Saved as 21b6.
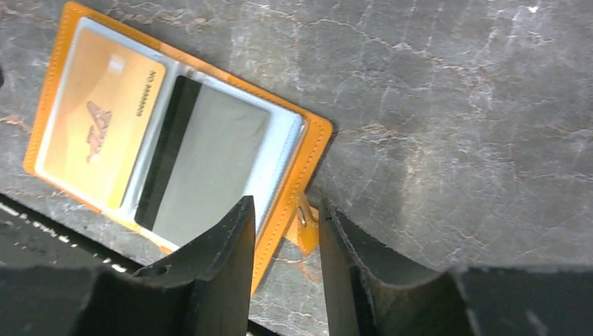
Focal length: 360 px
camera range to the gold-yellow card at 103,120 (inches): 7
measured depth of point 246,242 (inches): 5
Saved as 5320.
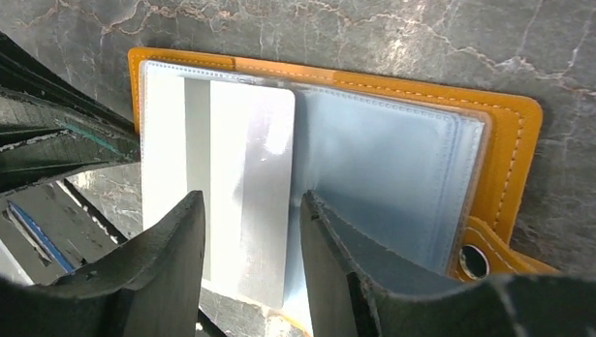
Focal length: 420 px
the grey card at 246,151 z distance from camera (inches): 6
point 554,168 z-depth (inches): 4
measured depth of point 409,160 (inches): 5
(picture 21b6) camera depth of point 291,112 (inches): 7
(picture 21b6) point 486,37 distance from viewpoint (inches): 6
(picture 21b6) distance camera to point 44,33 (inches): 8
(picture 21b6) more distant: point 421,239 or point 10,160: point 10,160
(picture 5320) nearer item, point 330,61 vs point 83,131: point 330,61
